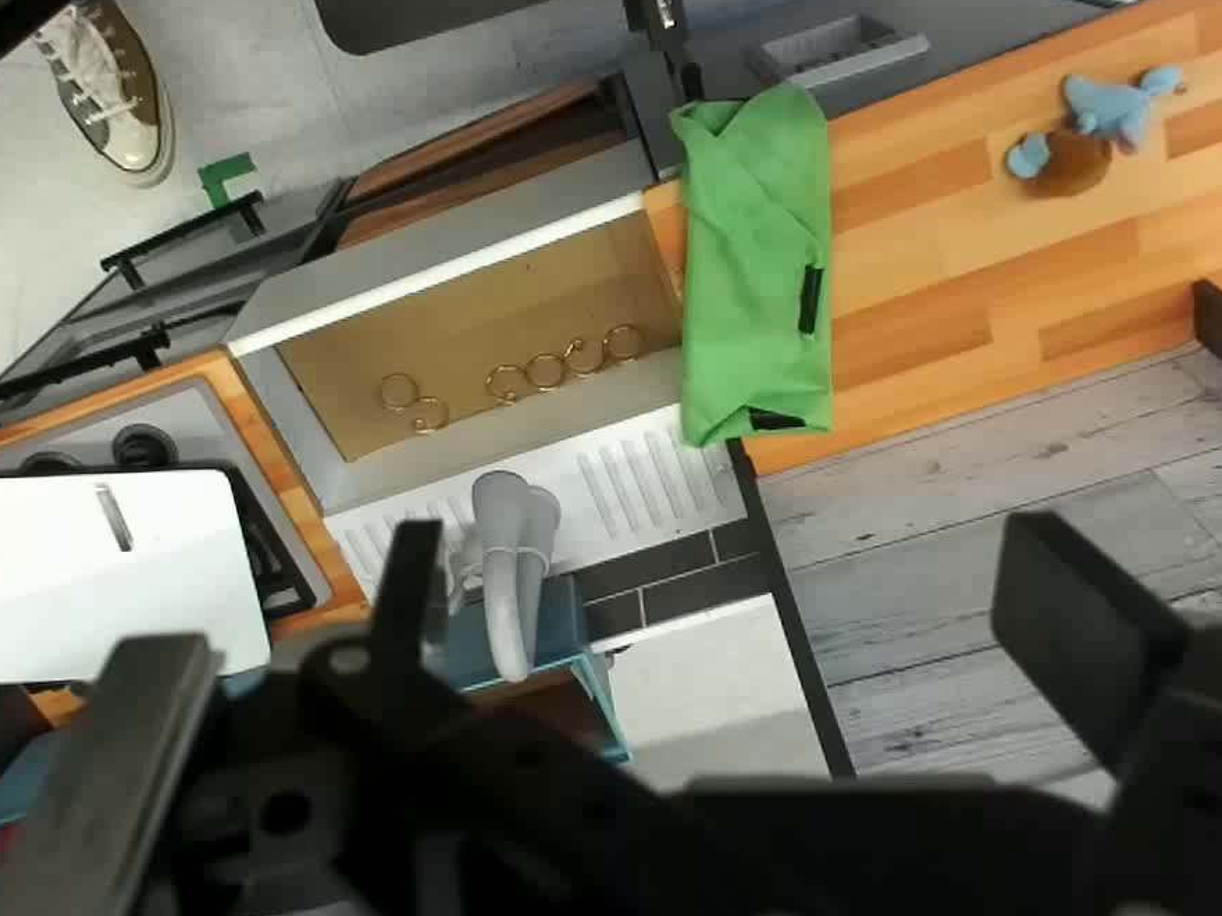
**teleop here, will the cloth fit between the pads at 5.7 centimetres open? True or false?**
false

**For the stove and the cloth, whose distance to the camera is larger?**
the stove

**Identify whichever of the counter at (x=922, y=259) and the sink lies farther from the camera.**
the sink

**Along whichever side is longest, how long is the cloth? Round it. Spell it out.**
twenty-three centimetres

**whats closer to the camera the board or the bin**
the bin

